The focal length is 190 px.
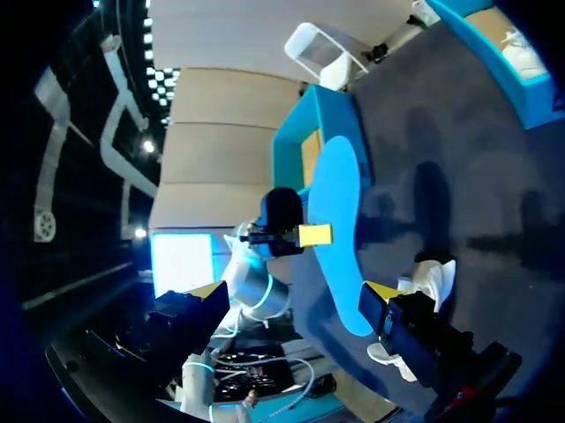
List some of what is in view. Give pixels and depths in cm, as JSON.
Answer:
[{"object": "shoe", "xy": [430, 280], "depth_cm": 21.5}, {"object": "insole", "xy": [340, 212], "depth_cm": 19.7}]

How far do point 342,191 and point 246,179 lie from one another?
87.56 inches

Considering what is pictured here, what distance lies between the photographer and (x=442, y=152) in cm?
26.0

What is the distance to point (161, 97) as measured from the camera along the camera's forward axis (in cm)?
315.7

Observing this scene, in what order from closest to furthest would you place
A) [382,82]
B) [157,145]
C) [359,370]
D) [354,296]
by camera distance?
[354,296] < [382,82] < [359,370] < [157,145]

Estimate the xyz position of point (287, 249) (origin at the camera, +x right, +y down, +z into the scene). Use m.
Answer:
(-0.012, 0.052, 0.287)

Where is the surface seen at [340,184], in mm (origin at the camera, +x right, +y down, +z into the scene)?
(51, -36, 203)

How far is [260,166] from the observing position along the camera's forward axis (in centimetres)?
233.9

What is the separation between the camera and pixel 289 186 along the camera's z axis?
2.473 ft

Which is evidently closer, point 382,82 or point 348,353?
point 382,82

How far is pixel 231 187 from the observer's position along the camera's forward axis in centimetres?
216.6

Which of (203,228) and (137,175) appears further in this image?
(137,175)

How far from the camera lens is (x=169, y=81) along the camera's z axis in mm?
2858

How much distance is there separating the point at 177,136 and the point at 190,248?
4.776ft

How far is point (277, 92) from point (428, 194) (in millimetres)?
2599

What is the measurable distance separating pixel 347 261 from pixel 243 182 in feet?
7.335

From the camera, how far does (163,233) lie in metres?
1.476

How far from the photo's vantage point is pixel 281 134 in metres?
0.696
